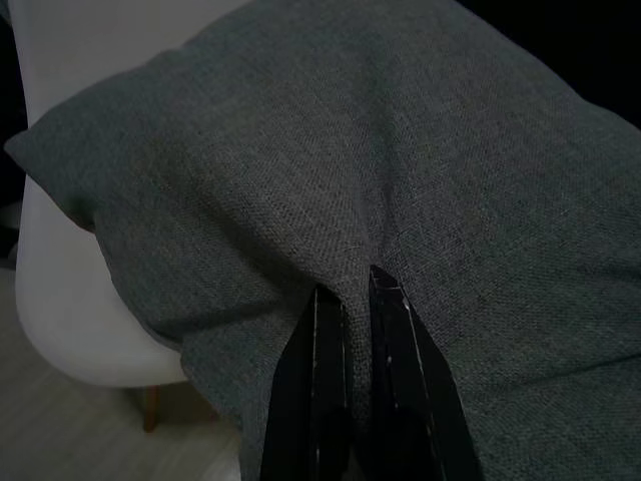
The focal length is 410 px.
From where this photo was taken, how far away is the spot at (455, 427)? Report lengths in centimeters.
6.4 centimeters
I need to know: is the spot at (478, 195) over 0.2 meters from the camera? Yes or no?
No
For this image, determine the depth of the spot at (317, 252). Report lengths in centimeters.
9.0 centimeters
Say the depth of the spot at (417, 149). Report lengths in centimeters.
12.1 centimeters
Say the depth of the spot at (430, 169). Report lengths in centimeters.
11.9 centimeters
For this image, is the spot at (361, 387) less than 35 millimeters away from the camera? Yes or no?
No
